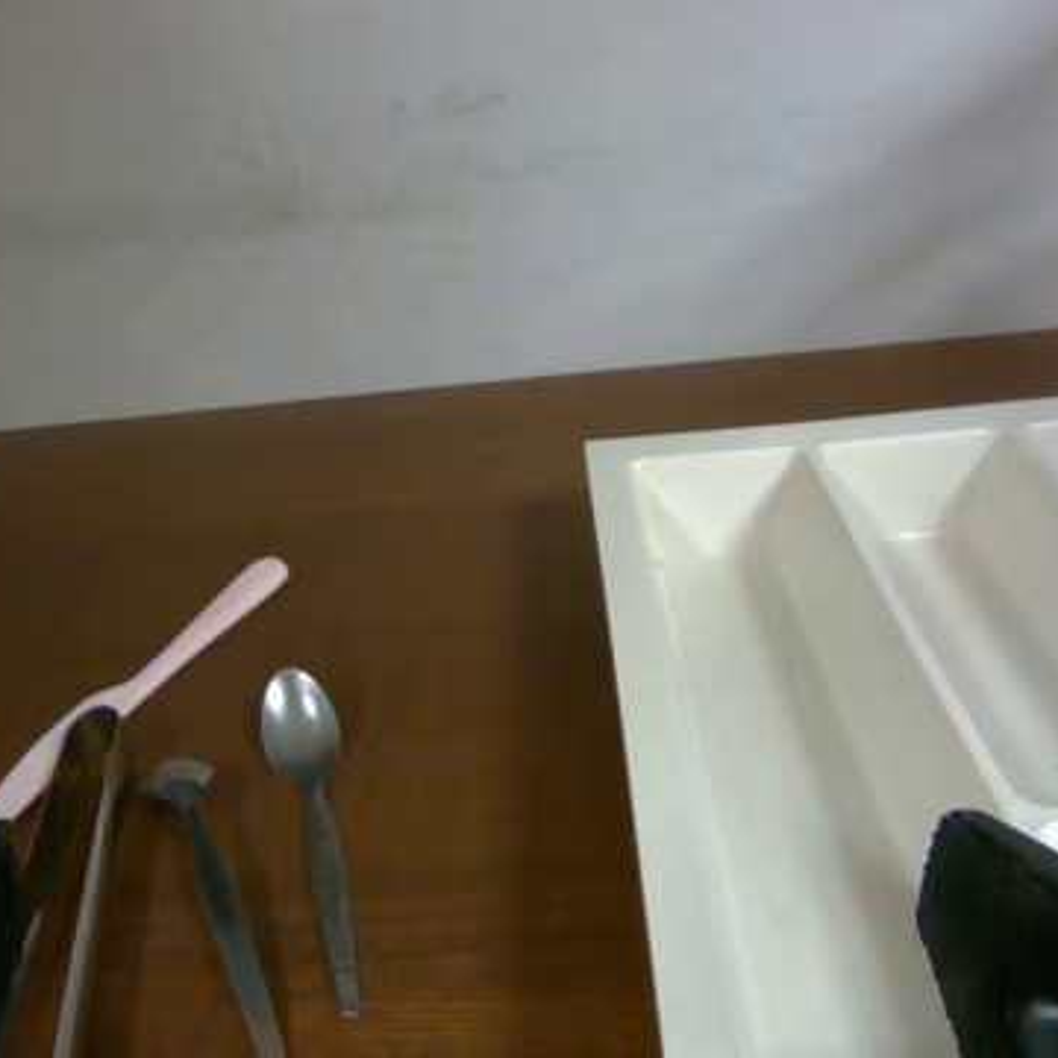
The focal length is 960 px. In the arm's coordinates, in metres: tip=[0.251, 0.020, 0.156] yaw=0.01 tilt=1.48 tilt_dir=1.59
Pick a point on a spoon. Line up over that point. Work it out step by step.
Spoon: at (295, 706)
Spot straight below the gripper: below the picture
Error right in the picture ≈ -0.081 m
Error up in the picture ≈ 0.189 m
Picture right, in the arm's axes = (cos(yaw), sin(yaw)) = (cos(0.01), sin(0.01)) = (1.000, 0.010)
Picture up, in the arm's axes = (-sin(yaw), cos(yaw)) = (-0.010, 1.000)
Move = error right × picture right + error up × picture up = -0.081 × (1.000, 0.010) + 0.189 × (-0.010, 1.000) = (-0.083, 0.188) m
Goal = tip + move = (0.251, 0.020) + (-0.083, 0.188) = (0.168, 0.208) m
Length of the move = √((-0.083)² + 0.188²) = 0.206 m
Already lined up (within 0.02 m)? 0.206 ≥ 0.02, so no
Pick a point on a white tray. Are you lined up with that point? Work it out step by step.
White tray: at (956, 603)
Spot straight below the gripper: below the picture
Error right in the picture ≈ 0.171 m
Error up in the picture ≈ 0.246 m
Picture right, in the arm's axes = (cos(yaw), sin(yaw)) = (cos(0.01), sin(0.01)) = (1.000, 0.010)
Picture up, in the arm's axes = (-sin(yaw), cos(yaw)) = (-0.010, 1.000)
Move = error right × picture right + error up × picture up = 0.171 × (1.000, 0.010) + 0.246 × (-0.010, 1.000) = (0.169, 0.248) m
Goal = tip + move = (0.251, 0.020) + (0.169, 0.248) = (0.420, 0.268) m
Length of the move = √(0.169² + 0.248²) = 0.300 m
Lined up (within 0.02 m)? 0.300 ≥ 0.02, so no
